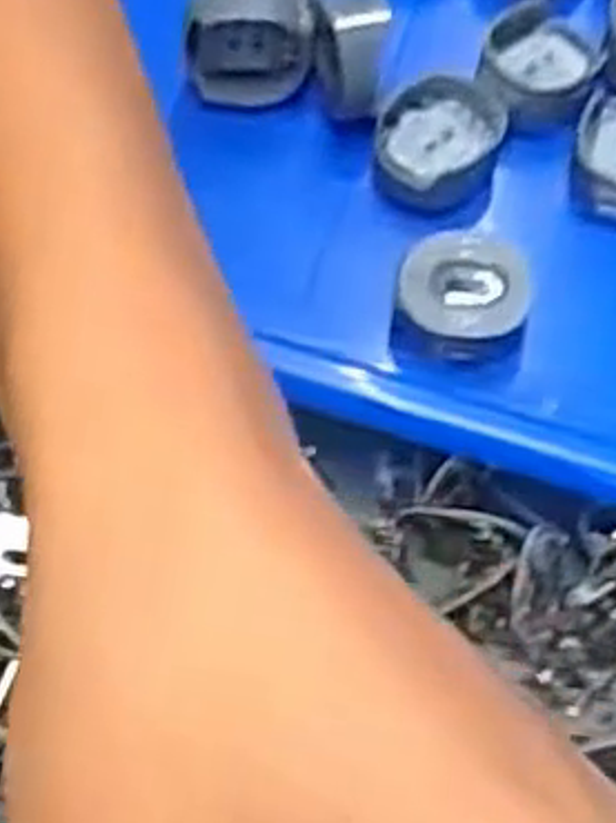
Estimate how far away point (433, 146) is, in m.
0.308
